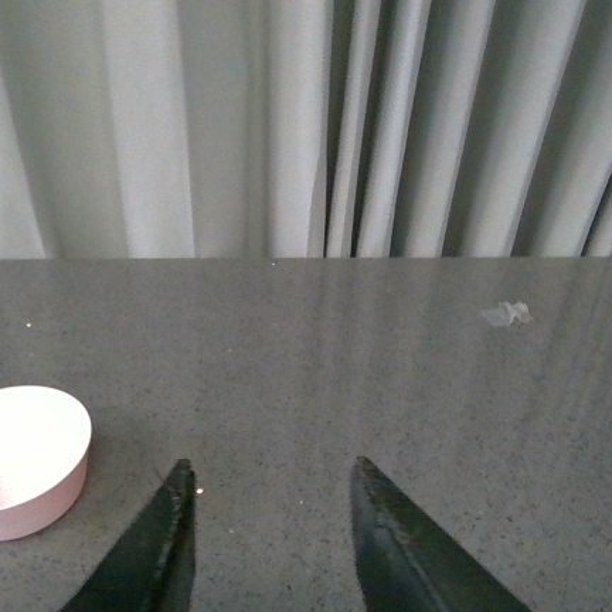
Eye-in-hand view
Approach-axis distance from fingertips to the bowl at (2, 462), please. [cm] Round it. 24
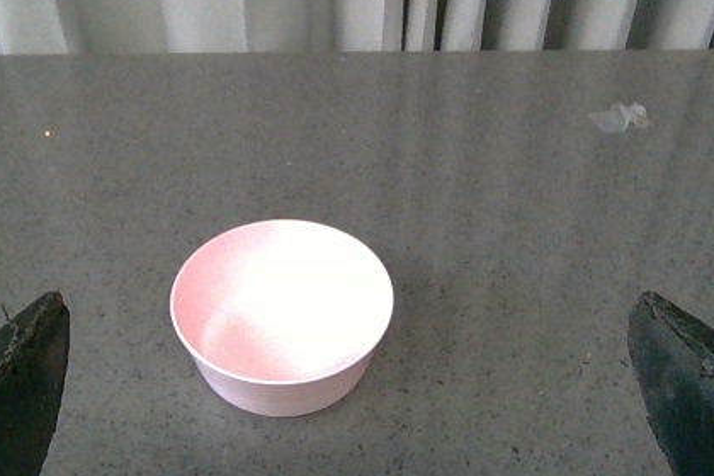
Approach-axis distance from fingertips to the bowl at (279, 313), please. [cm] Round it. 23
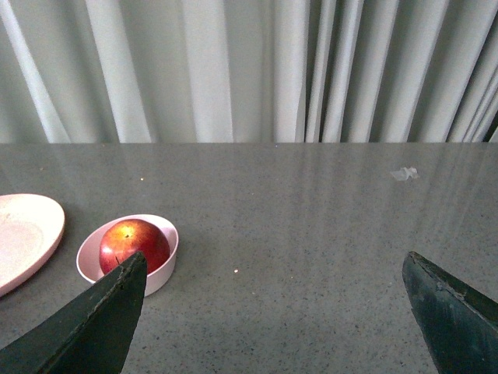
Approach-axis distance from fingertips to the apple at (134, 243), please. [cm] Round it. 19
